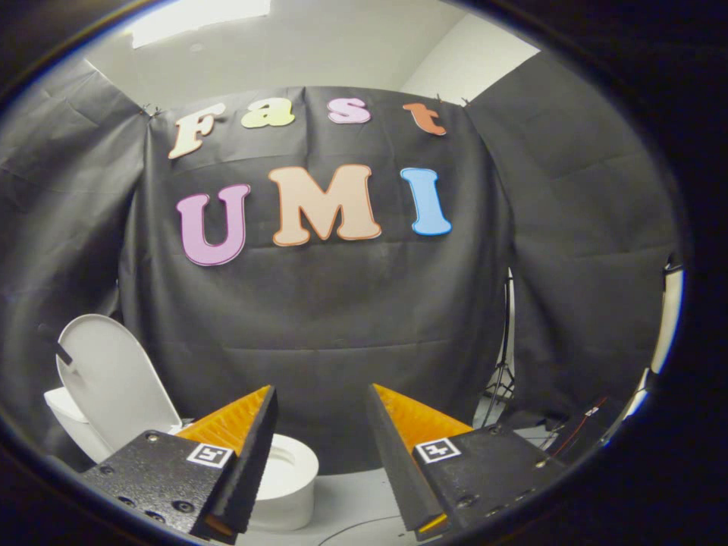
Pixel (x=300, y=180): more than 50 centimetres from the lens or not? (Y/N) Y.
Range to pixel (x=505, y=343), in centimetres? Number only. 83.8
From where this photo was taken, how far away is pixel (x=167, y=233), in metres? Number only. 0.656
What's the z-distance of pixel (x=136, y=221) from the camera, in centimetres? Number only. 60.1
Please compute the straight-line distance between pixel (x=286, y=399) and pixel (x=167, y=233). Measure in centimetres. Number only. 78.9
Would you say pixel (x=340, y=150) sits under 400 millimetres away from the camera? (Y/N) N.
